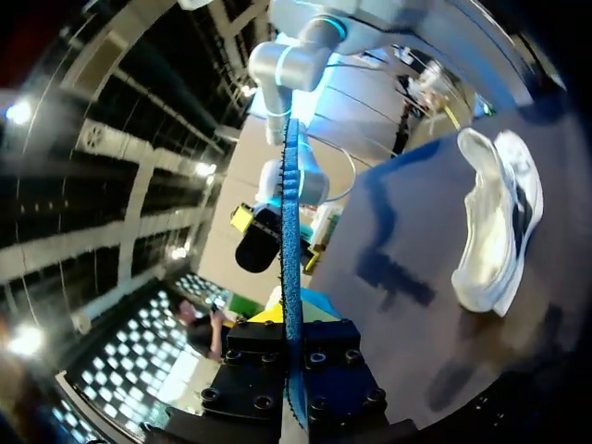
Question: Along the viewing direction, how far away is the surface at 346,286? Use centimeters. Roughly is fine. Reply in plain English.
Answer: Approximately 67 centimeters.

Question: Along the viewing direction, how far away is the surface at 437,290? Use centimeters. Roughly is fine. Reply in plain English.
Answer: Approximately 28 centimeters.

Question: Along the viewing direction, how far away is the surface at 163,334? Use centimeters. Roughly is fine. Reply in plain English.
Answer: Approximately 450 centimeters.

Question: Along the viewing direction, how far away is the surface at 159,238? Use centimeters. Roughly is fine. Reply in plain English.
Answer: Approximately 484 centimeters.

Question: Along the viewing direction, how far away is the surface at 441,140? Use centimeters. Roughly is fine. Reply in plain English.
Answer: Approximately 40 centimeters.

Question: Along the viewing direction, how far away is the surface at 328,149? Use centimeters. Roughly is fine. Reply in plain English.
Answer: Approximately 213 centimeters.

